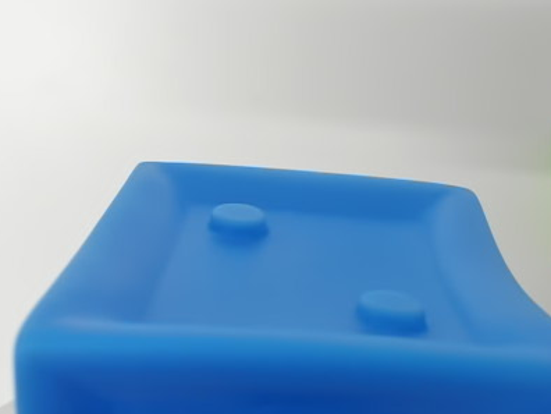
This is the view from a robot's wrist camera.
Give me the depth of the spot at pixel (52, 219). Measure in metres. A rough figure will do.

Approx. 0.27 metres

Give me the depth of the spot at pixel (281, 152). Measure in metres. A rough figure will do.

Approx. 0.25 metres

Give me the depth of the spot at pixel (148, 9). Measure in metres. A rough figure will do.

Approx. 0.24 metres

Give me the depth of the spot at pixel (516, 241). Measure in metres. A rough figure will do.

Approx. 0.26 metres

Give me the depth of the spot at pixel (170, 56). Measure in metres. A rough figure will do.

Approx. 0.24 metres

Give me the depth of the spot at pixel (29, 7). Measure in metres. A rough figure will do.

Approx. 0.24 metres

